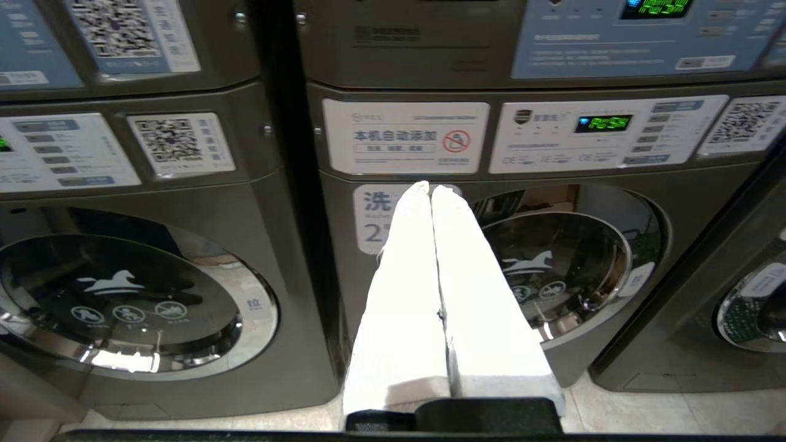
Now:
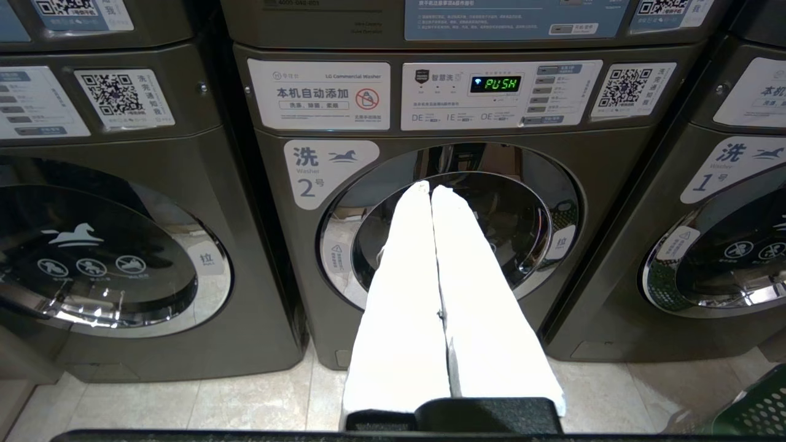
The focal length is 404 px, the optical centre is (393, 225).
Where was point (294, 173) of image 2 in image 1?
[361, 218]
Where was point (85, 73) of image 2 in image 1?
[139, 118]
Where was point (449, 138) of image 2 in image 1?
[539, 180]
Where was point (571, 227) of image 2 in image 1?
[650, 264]
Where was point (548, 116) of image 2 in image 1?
[653, 156]
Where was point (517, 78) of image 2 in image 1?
[628, 117]
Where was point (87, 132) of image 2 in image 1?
[138, 181]
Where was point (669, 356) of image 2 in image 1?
[730, 387]
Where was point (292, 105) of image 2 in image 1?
[370, 148]
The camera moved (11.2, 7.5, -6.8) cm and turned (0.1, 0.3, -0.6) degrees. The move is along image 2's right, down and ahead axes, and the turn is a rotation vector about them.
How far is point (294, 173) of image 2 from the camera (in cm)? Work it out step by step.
Same point in image 1: (361, 218)
Lens distortion: small
Corrected for the turn = (361, 218) rotated by (-0.1, -0.3, 0.6) degrees = (359, 218)
Parallax in x = 359 - 294 = 65 px
Pixels from centre = 359 - 393 = -34 px
Depth = (focal length * move right - pixels from centre * move ahead) / parallax = (404 * 11.2 - (-34) * (-6.8)) / 65 = (4524.8 - 231.2) / 65 = 4293.6 / 65 = 66.1 cm
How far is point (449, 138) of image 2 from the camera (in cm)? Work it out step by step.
Same point in image 1: (539, 180)
Lens distortion: small
Corrected for the turn = (539, 180) rotated by (-0.1, -0.3, 0.6) degrees = (537, 182)
Parallax in x = 537 - 449 = 88 px
Pixels from centre = 537 - 393 = 144 px
Depth = (focal length * move right - pixels from centre * move ahead) / parallax = (404 * 11.2 - 144 * (-6.8)) / 88 = (4524.8 - (-979.2)) / 88 = 5504 / 88 = 62.5 cm
